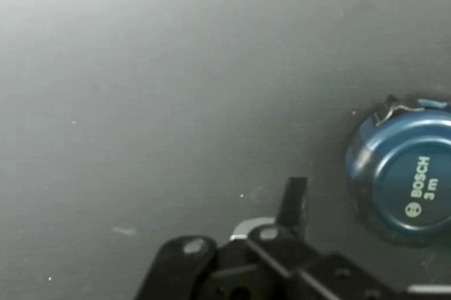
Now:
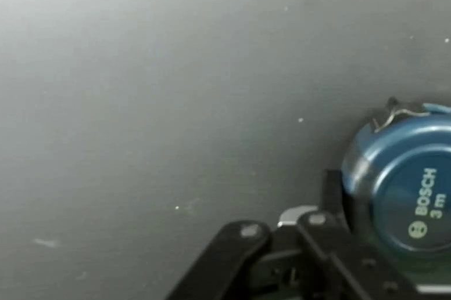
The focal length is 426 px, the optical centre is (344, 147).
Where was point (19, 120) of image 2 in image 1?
[102, 121]
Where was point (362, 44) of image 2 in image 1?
[410, 42]
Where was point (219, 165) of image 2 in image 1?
[280, 156]
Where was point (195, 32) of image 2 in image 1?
[260, 37]
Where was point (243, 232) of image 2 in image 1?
on the gripper
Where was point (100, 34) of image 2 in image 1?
[175, 42]
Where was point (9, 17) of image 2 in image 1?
[94, 30]
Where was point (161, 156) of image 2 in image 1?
[228, 149]
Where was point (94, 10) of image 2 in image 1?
[170, 21]
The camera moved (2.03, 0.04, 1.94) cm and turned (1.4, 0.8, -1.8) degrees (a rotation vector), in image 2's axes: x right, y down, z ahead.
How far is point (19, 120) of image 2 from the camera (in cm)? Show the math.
Same point in image 1: (102, 121)
Lens distortion: small
With the camera's turn undone = (102, 121) rotated by (-1.4, -0.8, 1.8) degrees = (95, 124)
Shift in x = 95 - 19 = 76 px
Pixels from centre = 95 - 344 = -249 px
Depth = (focal length * move right - pixels from centre * move ahead) / shift = (426 * 2.03 - (-249) * 1.94) / 76 = (864.78 - (-483.06)) / 76 = 1347.84 / 76 = 17.7 cm
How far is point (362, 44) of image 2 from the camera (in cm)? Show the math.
Same point in image 1: (410, 42)
Lens distortion: small
With the camera's turn undone = (410, 42) rotated by (-1.4, -0.8, 1.8) degrees = (407, 55)
Shift in x = 407 - 362 = 45 px
Pixels from centre = 407 - 344 = 63 px
Depth = (focal length * move right - pixels from centre * move ahead) / shift = (426 * 2.03 - 63 * 1.94) / 45 = (864.78 - 122.22) / 45 = 742.56 / 45 = 16.5 cm
